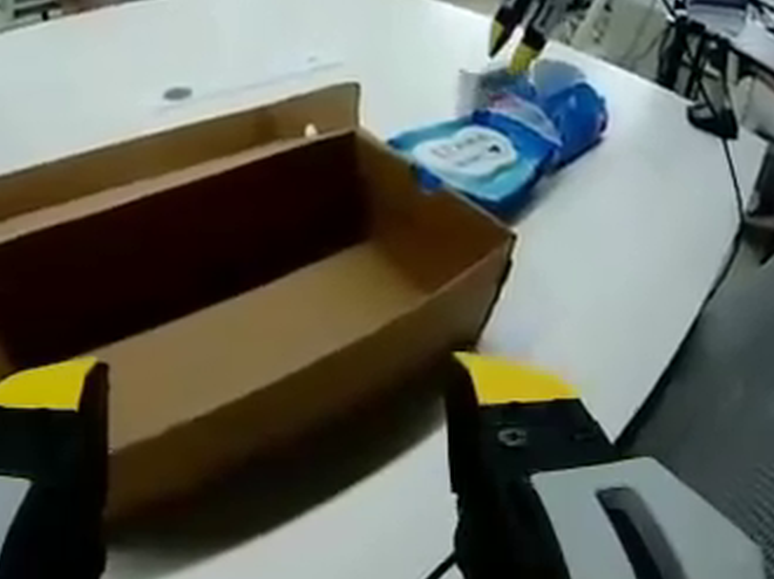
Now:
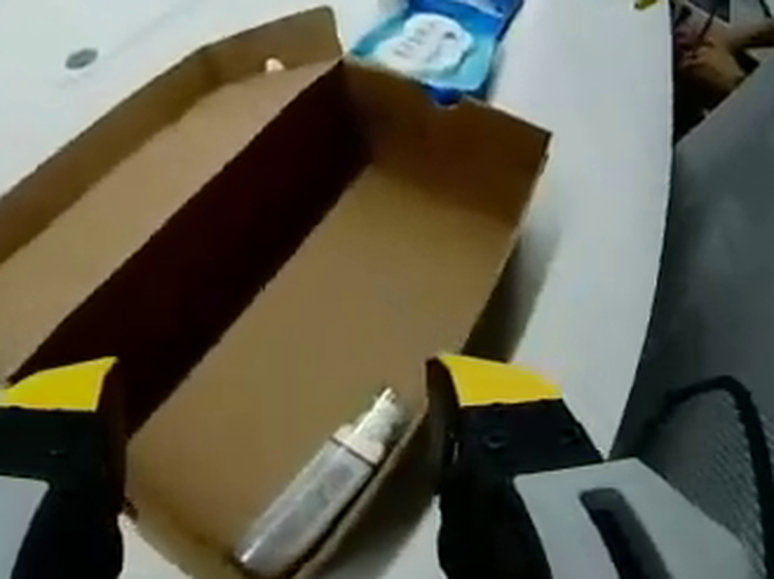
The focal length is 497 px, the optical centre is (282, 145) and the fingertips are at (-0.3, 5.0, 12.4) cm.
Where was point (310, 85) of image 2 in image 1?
[314, 143]
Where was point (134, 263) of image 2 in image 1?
[99, 222]
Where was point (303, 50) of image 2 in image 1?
[333, 119]
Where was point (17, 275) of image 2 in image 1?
[31, 218]
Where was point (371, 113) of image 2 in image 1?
[373, 189]
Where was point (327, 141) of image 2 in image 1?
[330, 205]
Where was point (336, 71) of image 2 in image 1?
[346, 139]
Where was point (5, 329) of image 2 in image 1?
out of view
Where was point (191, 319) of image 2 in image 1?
[146, 298]
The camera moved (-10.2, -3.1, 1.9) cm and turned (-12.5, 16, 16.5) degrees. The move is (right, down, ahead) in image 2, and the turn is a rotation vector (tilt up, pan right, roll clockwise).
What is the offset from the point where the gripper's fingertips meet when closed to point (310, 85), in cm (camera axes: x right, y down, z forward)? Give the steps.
In image 1: (314, 143)
Lens distortion: small
Without the rotation = (314, 143) rotated by (12.5, -16, -16.5) degrees = (156, 43)
Parallax in x = 156 - 310 = -154 px
Pixels from centre = 156 - 282 = -126 px
Depth = (focal length * move right - pixels from centre * move ahead) / parallax = (497 * (-10.2) - (-126) * 1.9) / (-154) = (-5069.4 - (-239.4)) / (-154) = -4830 / (-154) = 31.4 cm
Right of the camera = (x - centre x) * depth / focal length = (310 - 282) * 31.4 / 497 = 1.8 cm
Down from the camera = (y - centre y) * depth / focal length = (85 - 145) * 31.4 / 497 = -3.8 cm
From the fingertips = (right, down, depth) - fingertips = (1.8, -3.8, 31.4) - (-0.3, 5.0, 12.4) = (2.1, -8.8, 19.0) cm
Between the fingers? no
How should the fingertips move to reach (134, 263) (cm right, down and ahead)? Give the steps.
In image 1: (99, 222)
Lens distortion: small
Without the rotation = (99, 222) rotated by (12.5, -16, -16.5) degrees = (-54, 194)
Parallax in x = -54 - 134 = -188 px
Pixels from centre = -54 - 282 = -336 px
Depth = (focal length * move right - pixels from centre * move ahead) / parallax = (497 * (-10.2) - (-336) * 1.9) / (-188) = (-5069.4 - (-638.4)) / (-188) = -4431 / (-188) = 23.6 cm
Right of the camera ≈ -7.4 cm
Down from the camera ≈ 5.9 cm
From the fingertips = (right, down, depth) - fingertips = (-7.4, 5.9, 23.6) - (-0.3, 5.0, 12.4) = (-7.1, 0.9, 11.2) cm
Between the fingers? no
